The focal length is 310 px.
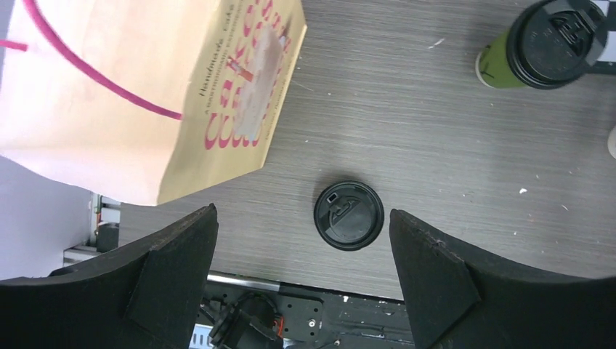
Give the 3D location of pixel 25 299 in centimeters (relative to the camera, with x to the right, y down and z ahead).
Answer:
(-4.4, 1.9, 4.9)

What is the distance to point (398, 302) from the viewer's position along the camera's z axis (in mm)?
476

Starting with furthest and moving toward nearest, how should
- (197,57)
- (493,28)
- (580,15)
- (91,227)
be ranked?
(91,227) → (493,28) → (580,15) → (197,57)

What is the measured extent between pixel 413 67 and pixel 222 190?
1.060ft

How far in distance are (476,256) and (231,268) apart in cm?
44.5

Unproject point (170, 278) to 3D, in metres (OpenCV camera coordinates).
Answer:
(-0.043, 0.032, 0.099)

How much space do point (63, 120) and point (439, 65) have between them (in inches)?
16.73

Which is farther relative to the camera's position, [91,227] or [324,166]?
[91,227]

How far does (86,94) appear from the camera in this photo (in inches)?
7.43

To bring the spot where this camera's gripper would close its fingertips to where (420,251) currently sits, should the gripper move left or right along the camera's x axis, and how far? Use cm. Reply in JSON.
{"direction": "right", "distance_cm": 4.2}

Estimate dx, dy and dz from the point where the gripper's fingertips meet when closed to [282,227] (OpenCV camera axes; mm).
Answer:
(-35, 59, 321)

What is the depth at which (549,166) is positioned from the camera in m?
0.438

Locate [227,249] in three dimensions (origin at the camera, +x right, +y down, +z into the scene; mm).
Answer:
(-122, 111, 479)

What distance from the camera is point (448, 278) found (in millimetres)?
89

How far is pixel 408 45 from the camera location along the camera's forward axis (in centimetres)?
42.7

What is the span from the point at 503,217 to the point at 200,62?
0.457 m

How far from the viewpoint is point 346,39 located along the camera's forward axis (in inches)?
16.95

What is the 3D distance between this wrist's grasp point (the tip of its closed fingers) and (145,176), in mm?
101

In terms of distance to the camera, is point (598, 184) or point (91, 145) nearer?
point (91, 145)

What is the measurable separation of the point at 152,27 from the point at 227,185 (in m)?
0.309

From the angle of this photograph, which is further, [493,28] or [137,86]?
[493,28]

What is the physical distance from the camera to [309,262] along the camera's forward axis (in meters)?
0.475

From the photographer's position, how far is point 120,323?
7.3cm

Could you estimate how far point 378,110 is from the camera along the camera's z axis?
0.441 metres

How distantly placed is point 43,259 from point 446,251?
55.9 cm

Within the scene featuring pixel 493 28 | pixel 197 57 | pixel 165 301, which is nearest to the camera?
pixel 165 301

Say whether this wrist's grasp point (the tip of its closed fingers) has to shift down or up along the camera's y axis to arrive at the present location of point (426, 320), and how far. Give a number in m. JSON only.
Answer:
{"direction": "down", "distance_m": 0.031}
